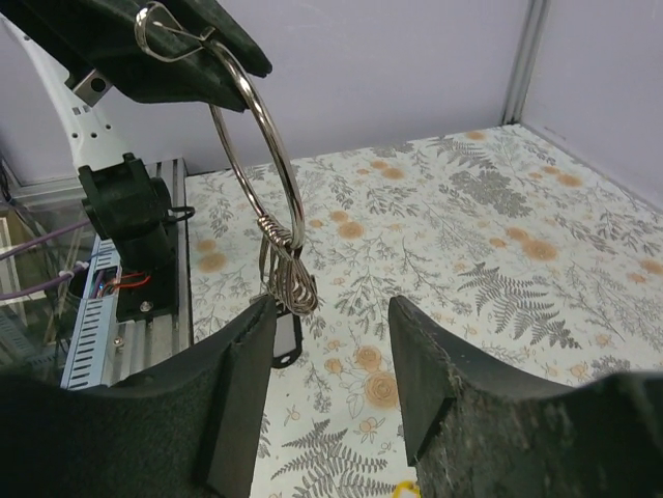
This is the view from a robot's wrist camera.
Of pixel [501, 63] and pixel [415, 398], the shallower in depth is pixel [415, 398].
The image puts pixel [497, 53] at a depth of 0.828 metres.
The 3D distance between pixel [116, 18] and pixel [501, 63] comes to 0.883 metres.
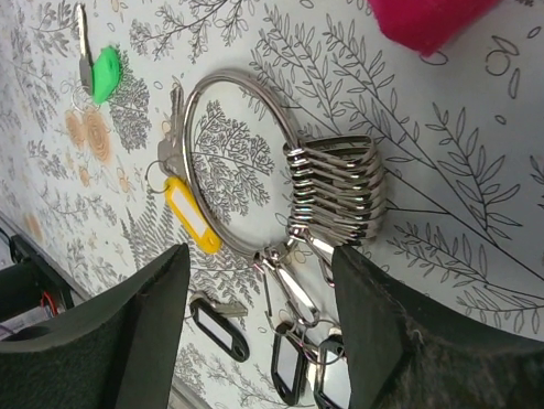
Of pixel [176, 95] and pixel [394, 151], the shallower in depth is pixel [394, 151].
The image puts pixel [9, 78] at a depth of 0.407 metres.
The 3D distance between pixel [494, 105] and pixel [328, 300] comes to 0.099 metres.
